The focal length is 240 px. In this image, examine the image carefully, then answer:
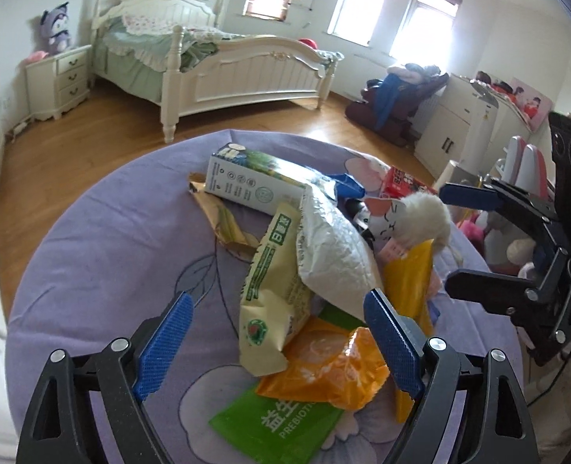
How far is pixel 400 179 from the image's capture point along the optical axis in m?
0.30

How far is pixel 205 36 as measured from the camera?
100.3 cm

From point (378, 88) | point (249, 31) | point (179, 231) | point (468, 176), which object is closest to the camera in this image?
point (179, 231)

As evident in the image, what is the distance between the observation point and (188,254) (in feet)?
0.60

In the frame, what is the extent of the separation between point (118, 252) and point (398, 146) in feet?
9.02

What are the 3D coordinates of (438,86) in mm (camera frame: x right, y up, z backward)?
(1591, 1485, -1820)

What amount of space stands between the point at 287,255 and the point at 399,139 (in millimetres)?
2691

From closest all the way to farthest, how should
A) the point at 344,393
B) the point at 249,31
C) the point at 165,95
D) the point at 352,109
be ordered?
the point at 344,393 → the point at 165,95 → the point at 352,109 → the point at 249,31

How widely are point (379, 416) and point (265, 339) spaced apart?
110 mm

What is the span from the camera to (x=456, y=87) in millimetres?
1640

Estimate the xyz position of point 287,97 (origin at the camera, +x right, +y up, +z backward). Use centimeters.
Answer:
(3.1, 120.3, -194.8)

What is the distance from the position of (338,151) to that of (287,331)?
0.28m

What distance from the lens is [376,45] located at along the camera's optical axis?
2.39 meters

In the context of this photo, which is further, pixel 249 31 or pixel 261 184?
pixel 249 31

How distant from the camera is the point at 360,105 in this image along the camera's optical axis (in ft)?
7.72

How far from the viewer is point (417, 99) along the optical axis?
6.775 ft

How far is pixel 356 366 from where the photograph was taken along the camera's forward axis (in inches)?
4.68

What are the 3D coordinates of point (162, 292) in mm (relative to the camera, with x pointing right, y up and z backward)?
(-86, -43, -153)

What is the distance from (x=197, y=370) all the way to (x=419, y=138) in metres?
3.10

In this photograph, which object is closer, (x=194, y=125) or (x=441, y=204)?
(x=441, y=204)

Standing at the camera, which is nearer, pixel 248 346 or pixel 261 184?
pixel 248 346

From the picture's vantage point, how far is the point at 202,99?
128.0 centimetres

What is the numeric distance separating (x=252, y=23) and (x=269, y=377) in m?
4.13
